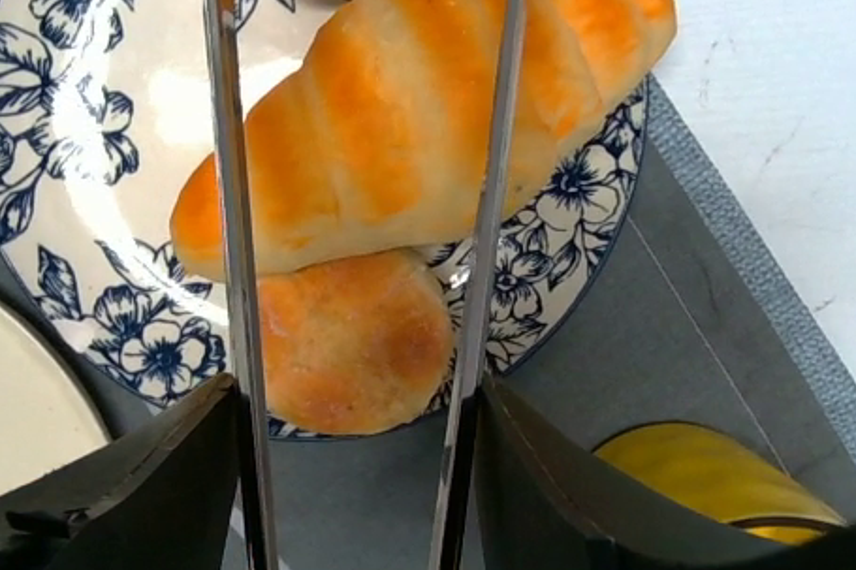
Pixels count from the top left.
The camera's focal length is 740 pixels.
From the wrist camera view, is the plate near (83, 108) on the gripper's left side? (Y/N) Y
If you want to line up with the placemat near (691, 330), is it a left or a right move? right
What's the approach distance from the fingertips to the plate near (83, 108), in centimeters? 12.6 cm
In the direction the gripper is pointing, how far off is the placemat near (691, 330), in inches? 3.1 in
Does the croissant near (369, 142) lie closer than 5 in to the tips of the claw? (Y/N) Y
